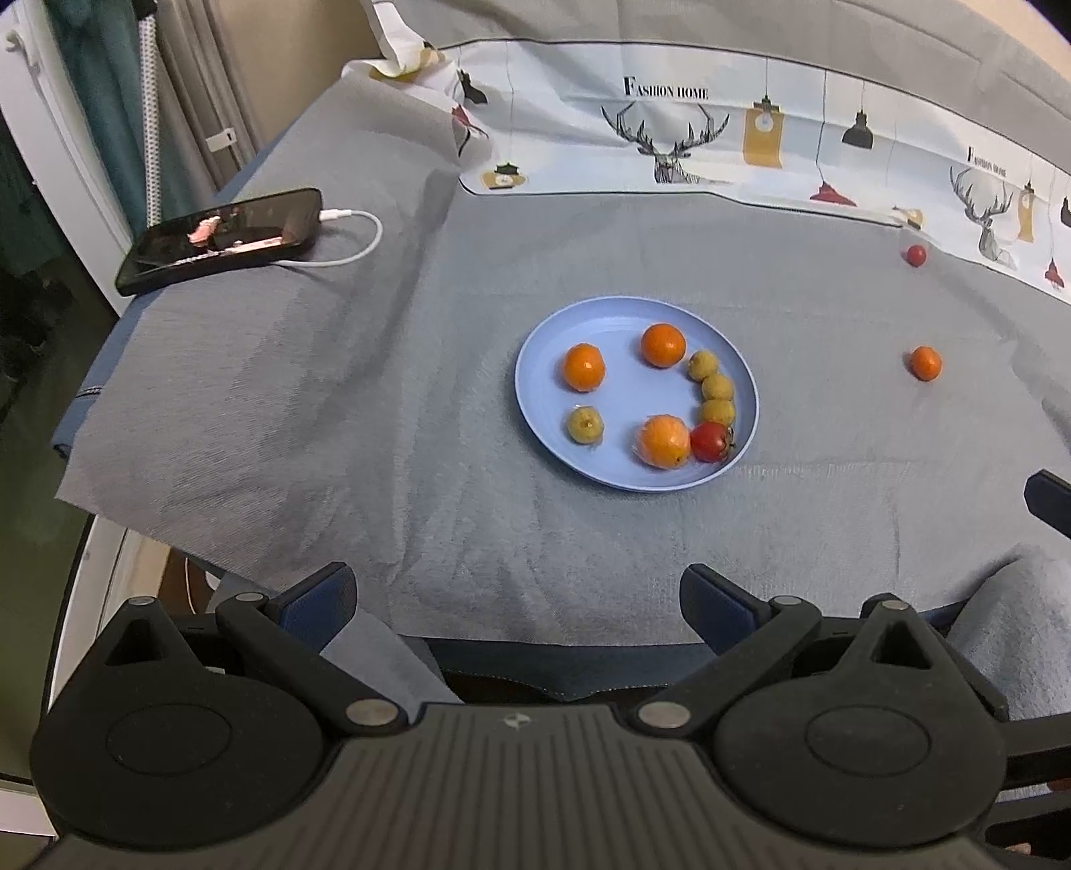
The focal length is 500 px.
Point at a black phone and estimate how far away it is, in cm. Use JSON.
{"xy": [221, 239], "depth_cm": 27.6}
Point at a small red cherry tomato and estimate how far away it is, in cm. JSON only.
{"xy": [916, 255], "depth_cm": 48.0}
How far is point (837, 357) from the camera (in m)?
0.414
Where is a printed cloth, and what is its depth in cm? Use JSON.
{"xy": [737, 134], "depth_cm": 57.4}
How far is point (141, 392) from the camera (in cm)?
21.9
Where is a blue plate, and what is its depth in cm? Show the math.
Pixel: (543, 349)
Opposite edges: (516, 359), (757, 430)
Span in the image = sqrt((757 - 516)^2 + (430 - 359)^2) = 251 px
True span ≈ 19.7 cm
Distance from the camera = focal length * true span / span in the image = 500 * 19.7 / 251 = 39.2 cm
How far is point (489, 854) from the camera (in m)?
0.036
